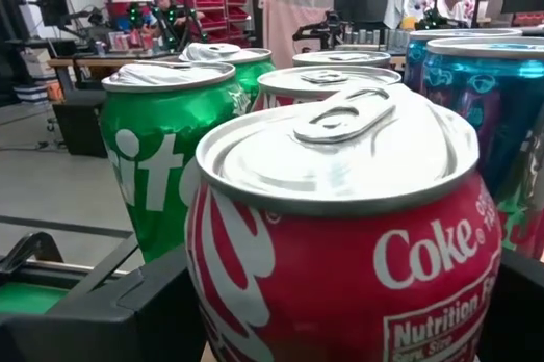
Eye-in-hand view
1. If the image were spun a whole turn in its own plane, would the Sprite can located at [171, 100] lie to the right or left of the Coca-Cola can located at [289, 88]?
(A) left
(B) right
A
2. Which side of the Coca-Cola can located at [289, 88] would I tap, right or left as seen in the image, to move it farther from the Sprite can located at [171, 100]?
(A) left
(B) right
A
